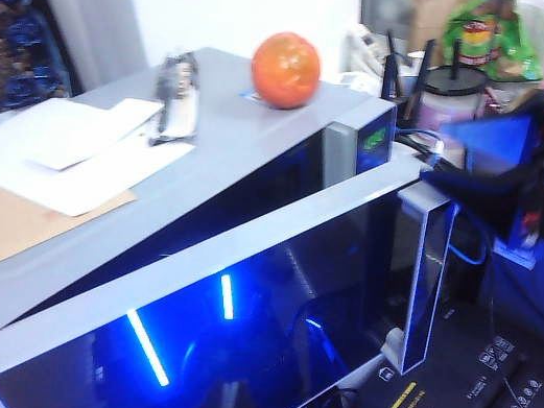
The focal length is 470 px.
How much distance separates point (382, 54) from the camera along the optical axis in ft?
3.67

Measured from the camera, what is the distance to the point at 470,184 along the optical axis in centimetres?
34.4

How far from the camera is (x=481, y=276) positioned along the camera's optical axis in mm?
842

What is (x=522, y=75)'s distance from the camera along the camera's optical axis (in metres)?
0.95

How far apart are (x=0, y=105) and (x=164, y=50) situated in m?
0.26

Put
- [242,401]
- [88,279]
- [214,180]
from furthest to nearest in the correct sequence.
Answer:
1. [214,180]
2. [88,279]
3. [242,401]

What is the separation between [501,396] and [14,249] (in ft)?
2.29

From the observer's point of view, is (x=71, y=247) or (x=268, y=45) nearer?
(x=71, y=247)

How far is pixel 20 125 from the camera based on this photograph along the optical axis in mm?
517

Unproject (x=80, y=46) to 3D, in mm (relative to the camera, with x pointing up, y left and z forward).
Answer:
(292, 354, 882)

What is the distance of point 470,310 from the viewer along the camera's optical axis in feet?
2.78

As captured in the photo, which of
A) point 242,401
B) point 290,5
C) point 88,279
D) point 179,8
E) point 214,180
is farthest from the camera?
point 290,5

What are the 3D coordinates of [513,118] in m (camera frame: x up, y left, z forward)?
(0.070, -0.196, 0.385)

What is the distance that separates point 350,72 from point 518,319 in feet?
2.18

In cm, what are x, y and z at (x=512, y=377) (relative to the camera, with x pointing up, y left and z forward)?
(-27.0, -37.4, 74.2)

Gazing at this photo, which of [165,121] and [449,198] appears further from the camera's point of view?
[165,121]

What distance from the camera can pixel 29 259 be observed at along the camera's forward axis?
1.151 feet

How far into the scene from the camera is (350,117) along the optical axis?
1.634 feet

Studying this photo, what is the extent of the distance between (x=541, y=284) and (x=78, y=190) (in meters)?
0.74

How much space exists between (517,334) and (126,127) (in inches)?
27.89

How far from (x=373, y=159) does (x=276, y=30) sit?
0.54 m

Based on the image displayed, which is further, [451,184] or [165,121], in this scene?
[165,121]

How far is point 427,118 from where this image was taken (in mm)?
933
